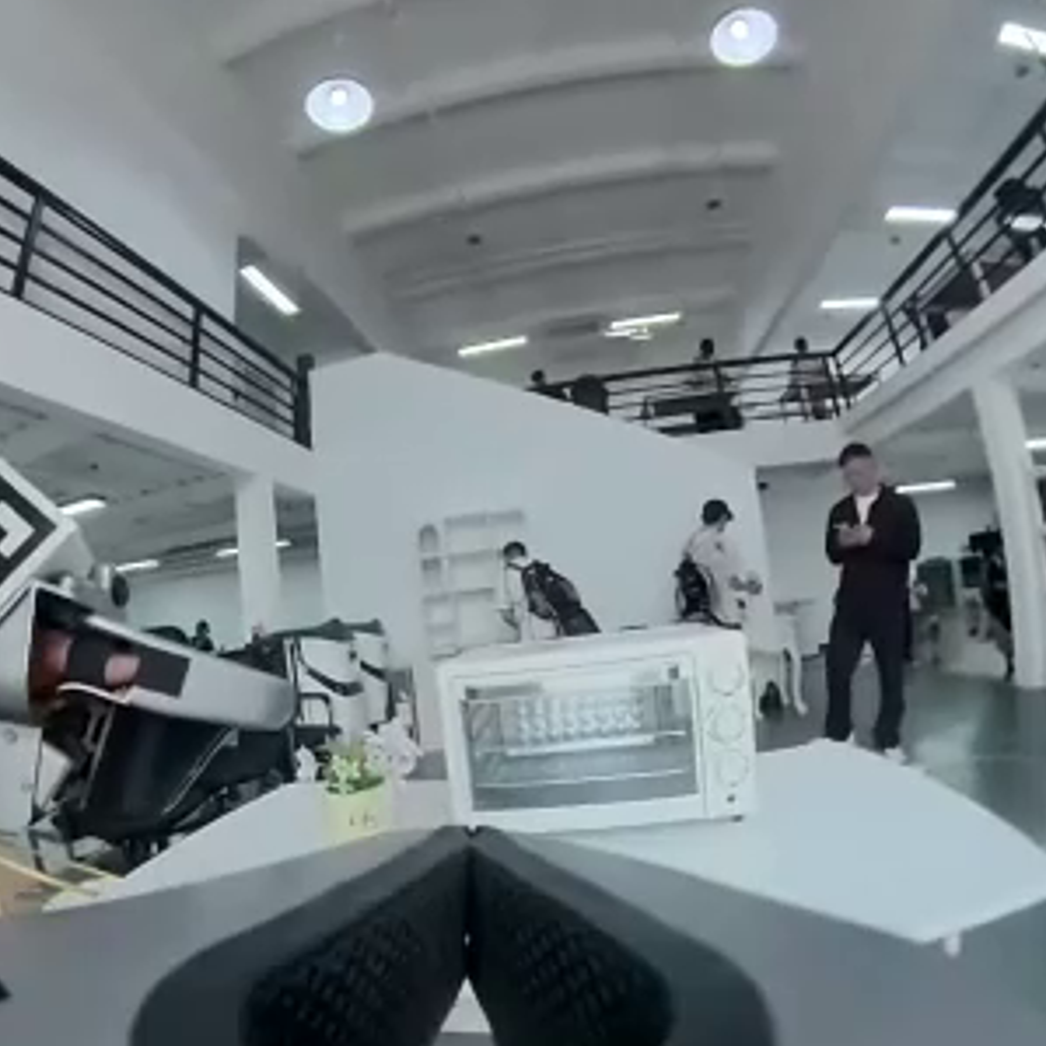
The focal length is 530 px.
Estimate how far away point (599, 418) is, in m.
4.252
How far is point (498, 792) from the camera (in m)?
0.714
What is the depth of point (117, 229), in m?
2.801
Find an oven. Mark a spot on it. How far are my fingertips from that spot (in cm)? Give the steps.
Where the fingertips would meet: at (436, 825), depth ~ 10.7 cm
Oven: at (599, 725), depth ~ 83.7 cm
Forward = object depth - fingertip depth = 83.7 - 10.7 = 73.0 cm
Right of the fingertips ~ 22.2 cm
Down from the fingertips ~ 19.2 cm
Total distance = sqrt(forward**2 + right**2 + down**2) = sqrt(73.0**2 + 22.2**2 + 19.2**2) = 78.7 cm
